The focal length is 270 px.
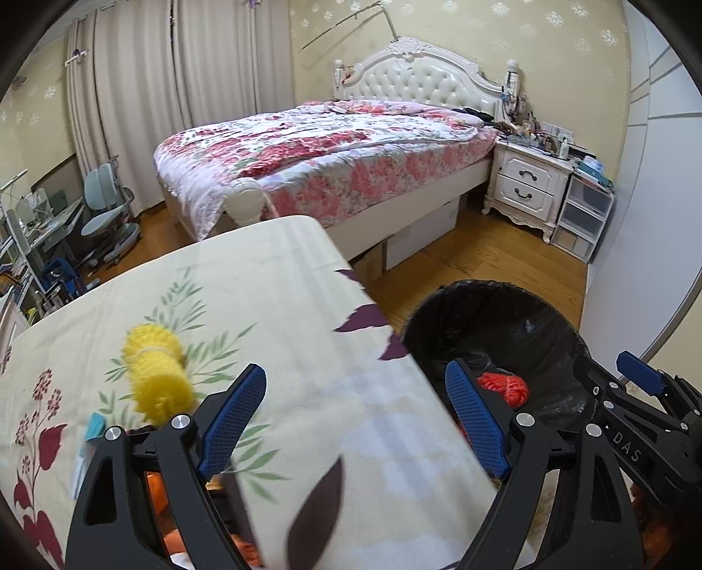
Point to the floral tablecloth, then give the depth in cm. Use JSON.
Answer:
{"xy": [272, 316], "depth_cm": 23.7}

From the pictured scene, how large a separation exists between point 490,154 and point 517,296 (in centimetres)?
155.6

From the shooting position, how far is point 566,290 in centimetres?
113.6

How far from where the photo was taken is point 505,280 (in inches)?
47.70

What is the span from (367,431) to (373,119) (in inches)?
58.83

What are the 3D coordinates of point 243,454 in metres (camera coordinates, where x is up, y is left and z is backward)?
(-0.106, 0.073, -0.146)

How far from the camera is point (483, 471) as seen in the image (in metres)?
0.138

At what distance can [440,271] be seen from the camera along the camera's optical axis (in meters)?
1.275

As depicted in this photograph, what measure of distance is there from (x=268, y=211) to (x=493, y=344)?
54.0cm

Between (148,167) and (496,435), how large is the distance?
3021mm

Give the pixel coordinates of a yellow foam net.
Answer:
(155, 377)

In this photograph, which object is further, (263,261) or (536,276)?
(536,276)

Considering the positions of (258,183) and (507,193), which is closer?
(258,183)

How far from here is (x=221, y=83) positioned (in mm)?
1886

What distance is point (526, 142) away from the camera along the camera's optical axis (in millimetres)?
1295

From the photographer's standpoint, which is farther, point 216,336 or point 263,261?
point 263,261

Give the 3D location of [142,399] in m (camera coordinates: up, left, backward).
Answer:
(-0.072, 0.145, -0.132)

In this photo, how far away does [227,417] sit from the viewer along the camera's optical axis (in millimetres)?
78

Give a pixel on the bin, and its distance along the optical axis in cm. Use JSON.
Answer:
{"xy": [566, 325], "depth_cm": 29.3}

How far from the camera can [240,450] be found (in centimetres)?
14.8
